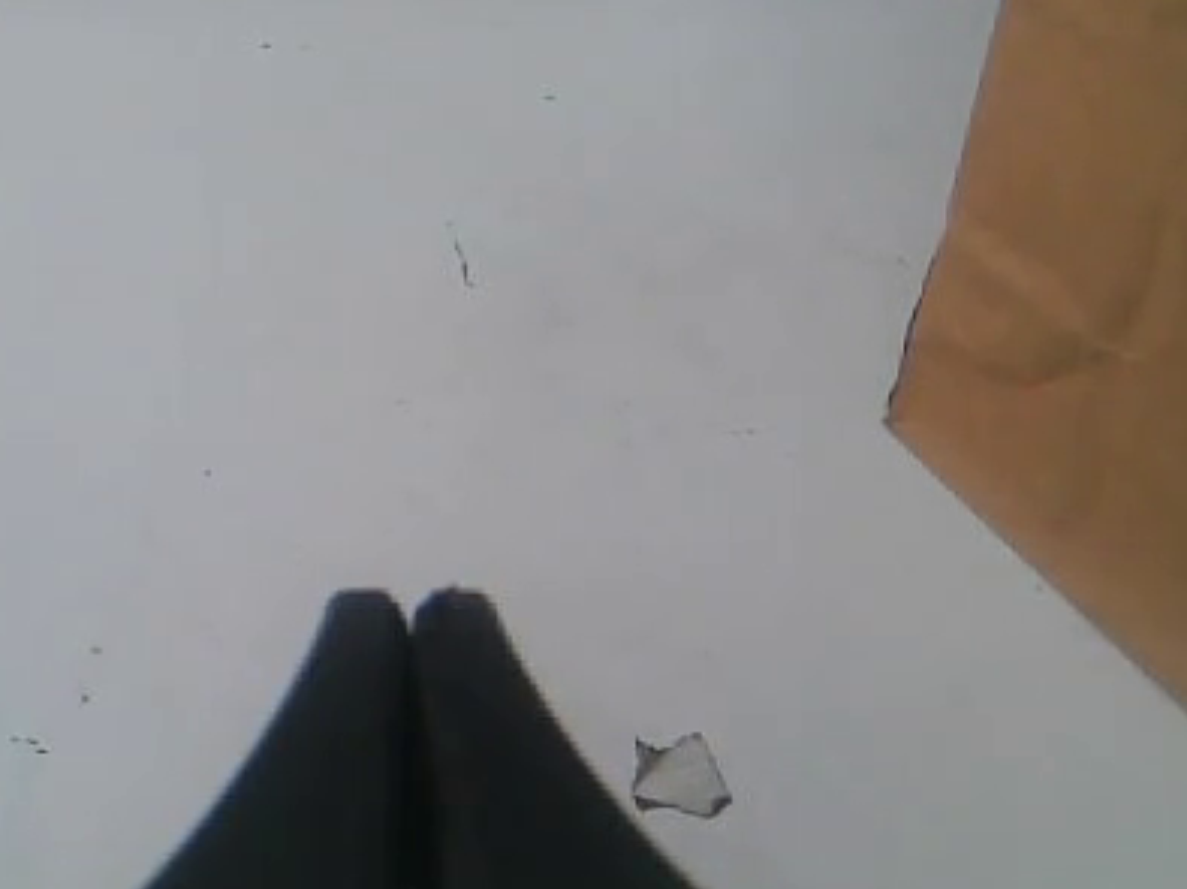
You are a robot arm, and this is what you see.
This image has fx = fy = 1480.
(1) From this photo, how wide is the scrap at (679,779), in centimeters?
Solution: 1.9
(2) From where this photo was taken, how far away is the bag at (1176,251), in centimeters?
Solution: 31.3
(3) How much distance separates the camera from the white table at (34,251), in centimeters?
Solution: 49.9
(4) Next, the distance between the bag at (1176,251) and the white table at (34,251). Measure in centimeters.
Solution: 33.9
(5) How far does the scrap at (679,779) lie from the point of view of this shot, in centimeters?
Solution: 31.9
